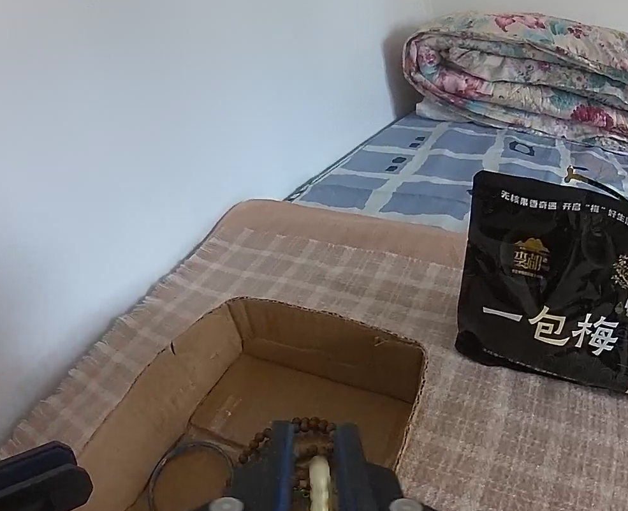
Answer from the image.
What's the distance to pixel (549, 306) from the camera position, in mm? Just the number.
240
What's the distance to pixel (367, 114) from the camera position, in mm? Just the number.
893
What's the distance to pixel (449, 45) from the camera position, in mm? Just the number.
829
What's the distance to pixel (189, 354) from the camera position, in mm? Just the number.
277
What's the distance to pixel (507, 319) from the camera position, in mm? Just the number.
257
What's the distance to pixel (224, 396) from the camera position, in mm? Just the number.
286
